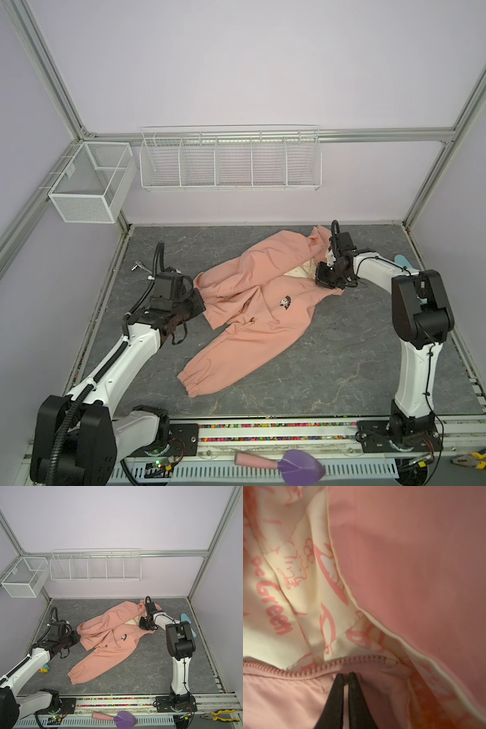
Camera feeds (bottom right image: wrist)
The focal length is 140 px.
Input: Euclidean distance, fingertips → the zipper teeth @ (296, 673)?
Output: 1.4 in
